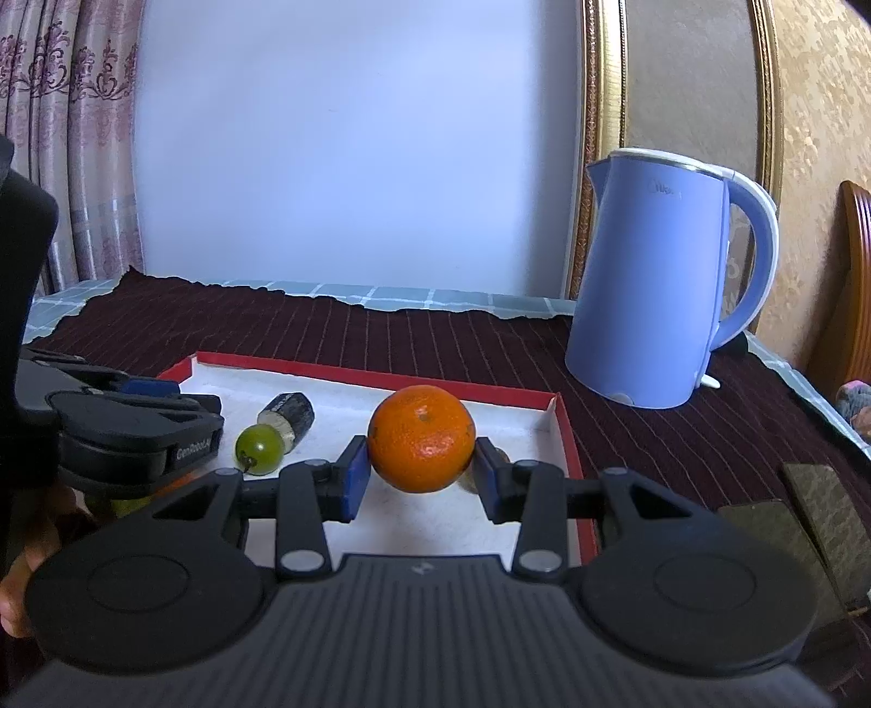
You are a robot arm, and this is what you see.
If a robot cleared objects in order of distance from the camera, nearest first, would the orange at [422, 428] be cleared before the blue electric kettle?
yes
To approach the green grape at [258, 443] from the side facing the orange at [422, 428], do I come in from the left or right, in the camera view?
right
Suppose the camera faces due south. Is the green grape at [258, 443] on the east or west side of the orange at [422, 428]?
east
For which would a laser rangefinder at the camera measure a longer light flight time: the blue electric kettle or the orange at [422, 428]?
the blue electric kettle
